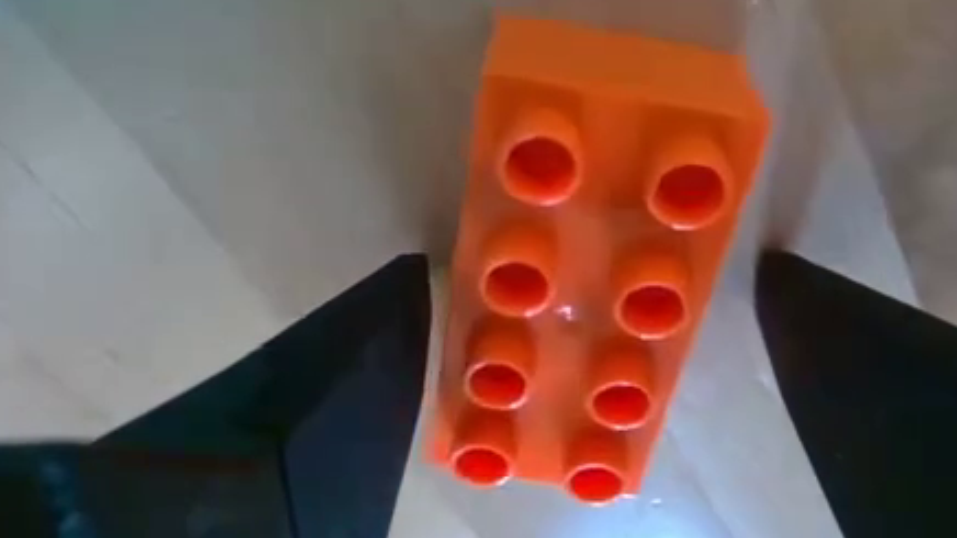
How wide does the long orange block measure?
1.2 in
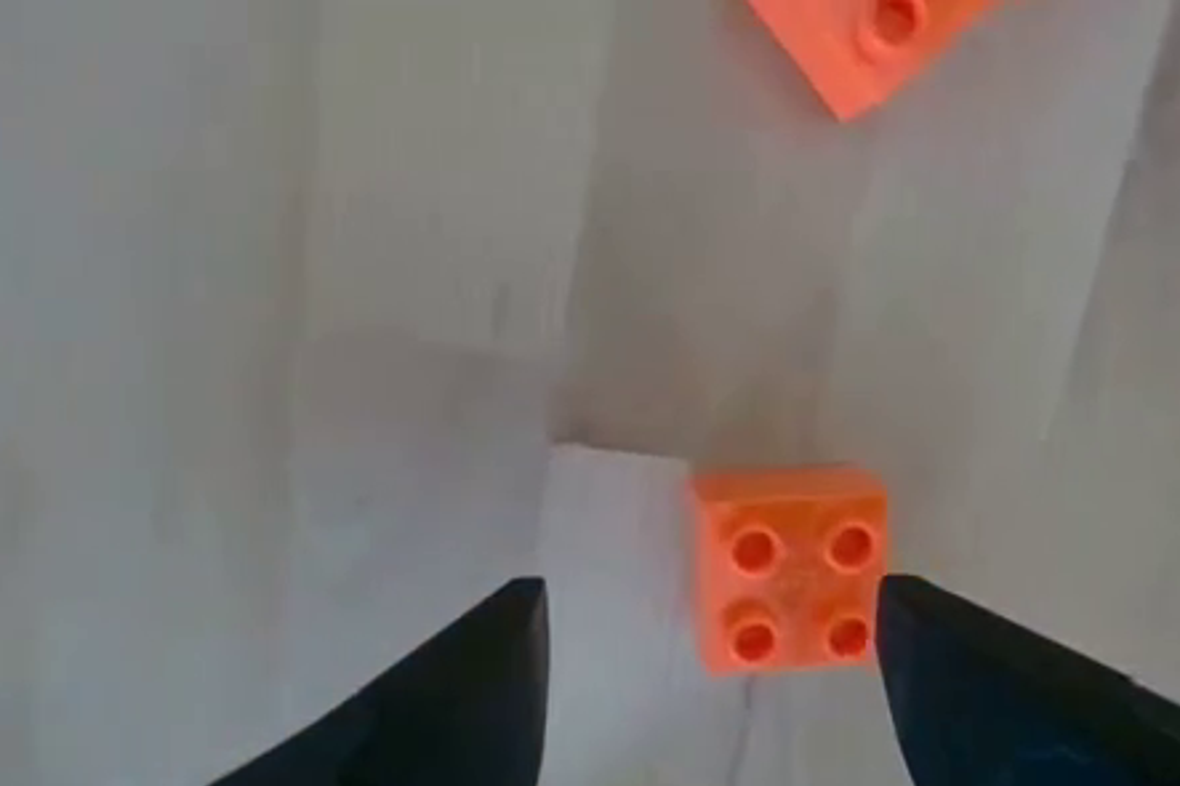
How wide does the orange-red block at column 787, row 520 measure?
1.3 in
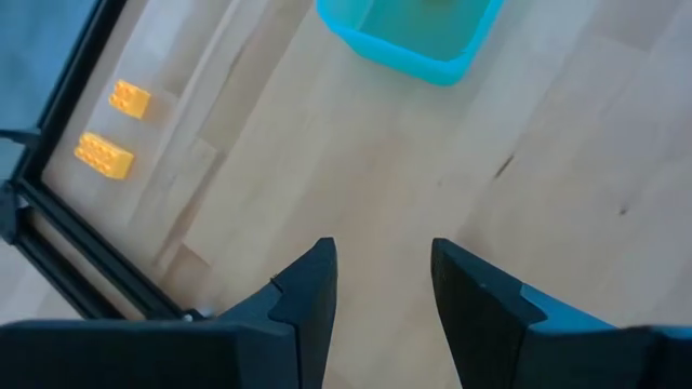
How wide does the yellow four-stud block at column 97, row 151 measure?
1.4 in
